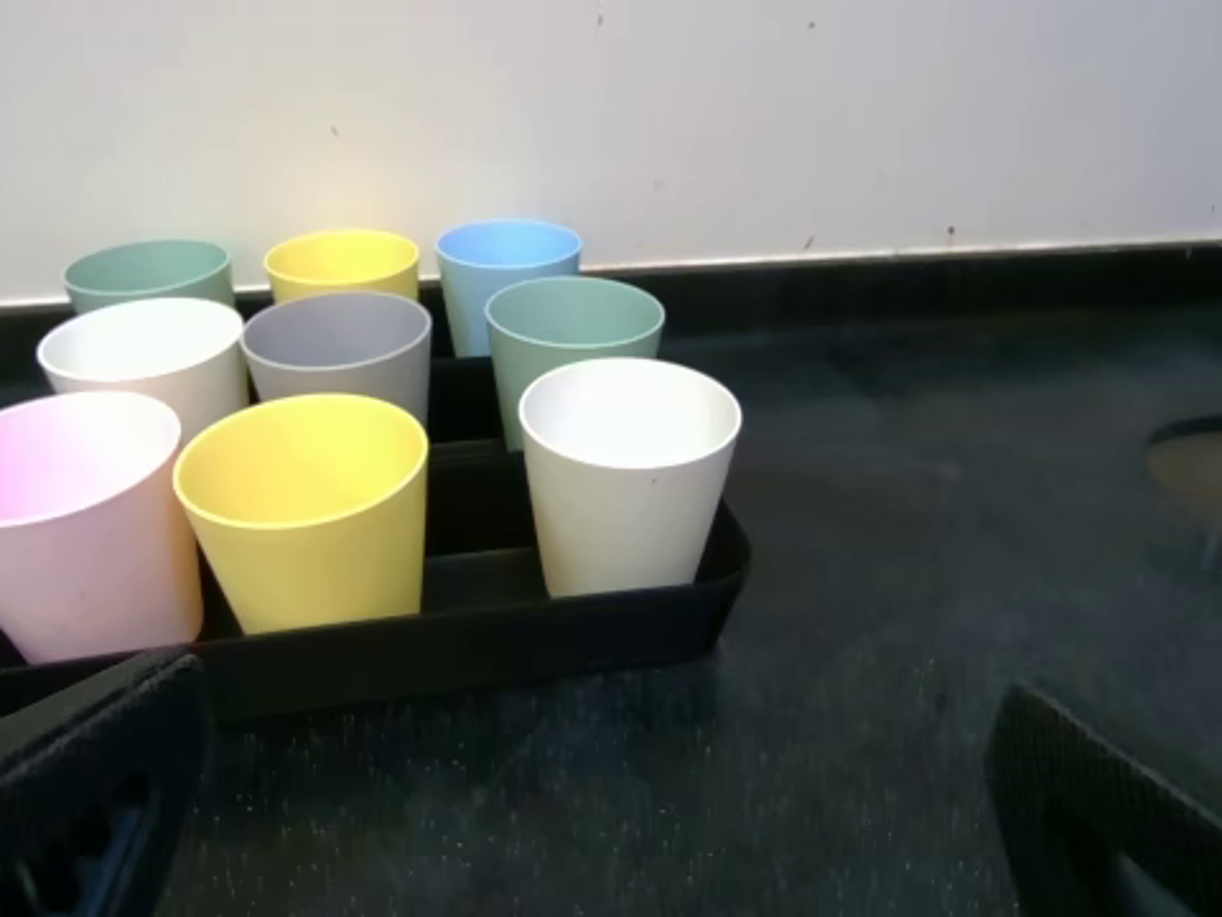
If the pink cup @ (x=39, y=492) were spun around to face directly toward the yellow cup @ (x=299, y=480), which side of the picture would it be facing, left or right? -> right
To slide the pink cup @ (x=39, y=492) until it touches the yellow cup @ (x=299, y=480), which way, right or left, must the pink cup @ (x=39, y=492) be pushed as seen in the image? -> right
